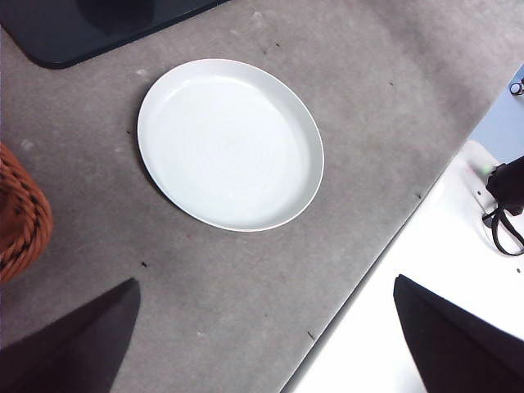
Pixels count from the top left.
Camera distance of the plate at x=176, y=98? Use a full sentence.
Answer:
Seen from the camera, the plate at x=176, y=98 lies at a depth of 366 mm.
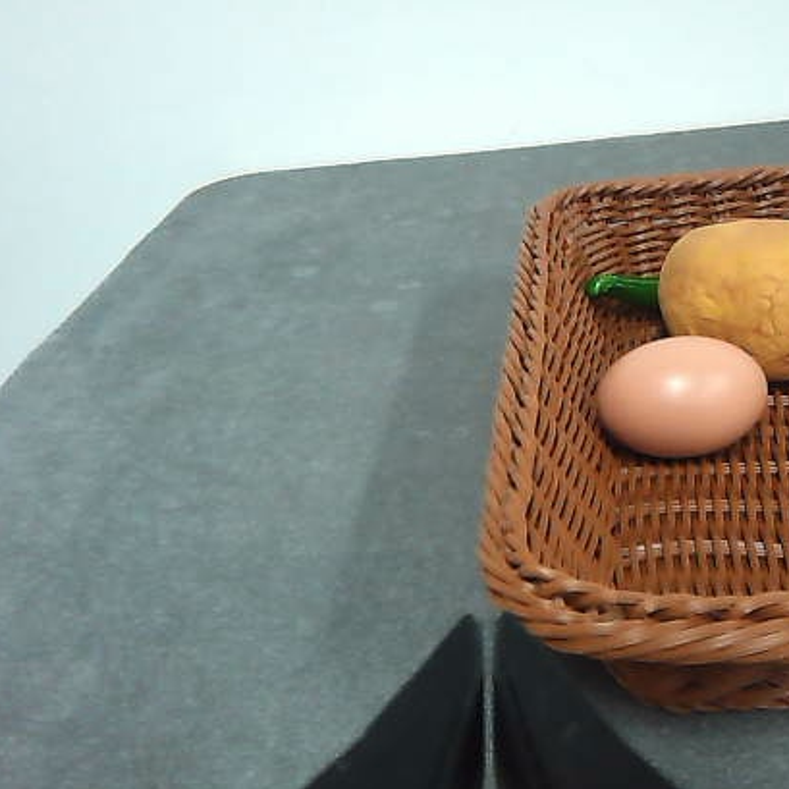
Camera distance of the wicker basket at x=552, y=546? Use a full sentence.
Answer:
Seen from the camera, the wicker basket at x=552, y=546 lies at a depth of 240 mm.
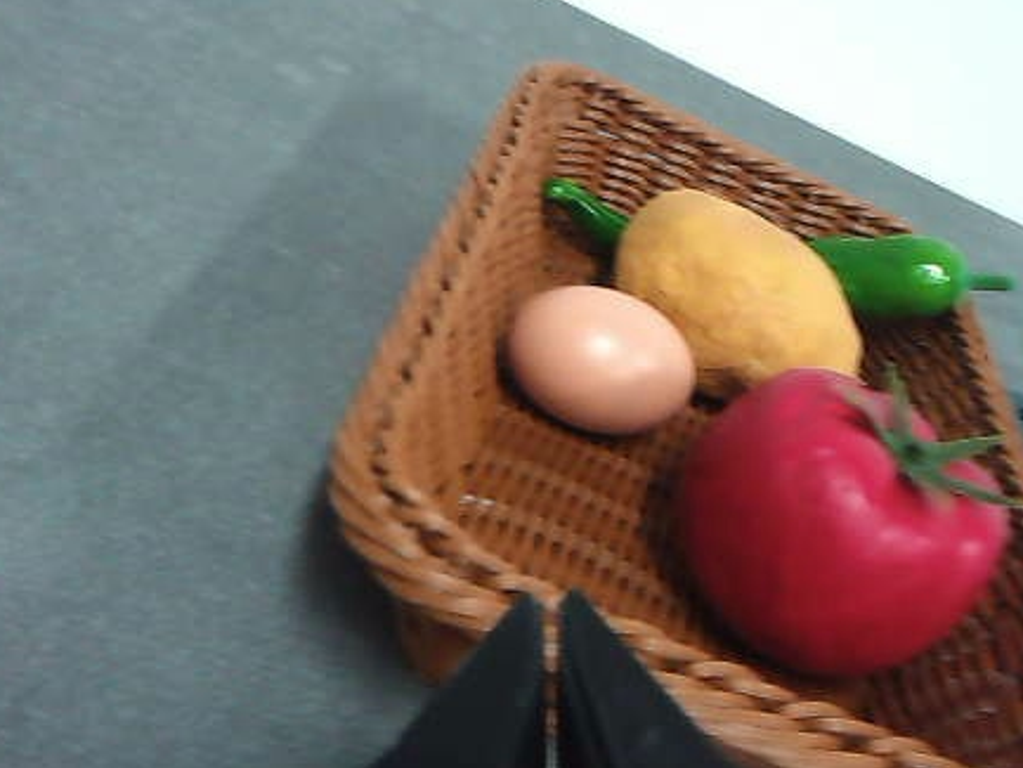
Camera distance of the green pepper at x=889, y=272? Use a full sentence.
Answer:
Seen from the camera, the green pepper at x=889, y=272 lies at a depth of 398 mm.
